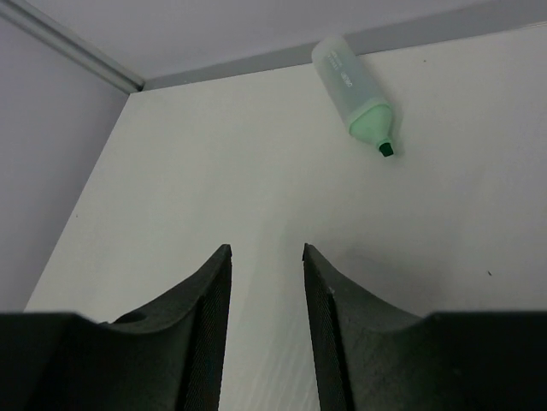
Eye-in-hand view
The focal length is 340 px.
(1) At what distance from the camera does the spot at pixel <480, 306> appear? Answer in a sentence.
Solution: It's about 4.6in away.
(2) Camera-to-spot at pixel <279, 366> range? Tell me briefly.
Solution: Depth: 6.3in.
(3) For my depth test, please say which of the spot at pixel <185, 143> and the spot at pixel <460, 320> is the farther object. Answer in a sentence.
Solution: The spot at pixel <185, 143> is farther.
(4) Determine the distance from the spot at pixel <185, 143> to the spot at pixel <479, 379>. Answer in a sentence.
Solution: I'd say 12.5in.
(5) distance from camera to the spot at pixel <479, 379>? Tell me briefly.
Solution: Around 1.2in.
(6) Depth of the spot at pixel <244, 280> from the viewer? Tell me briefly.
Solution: 7.8in, roughly.
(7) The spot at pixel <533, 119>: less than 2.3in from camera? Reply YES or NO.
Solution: NO
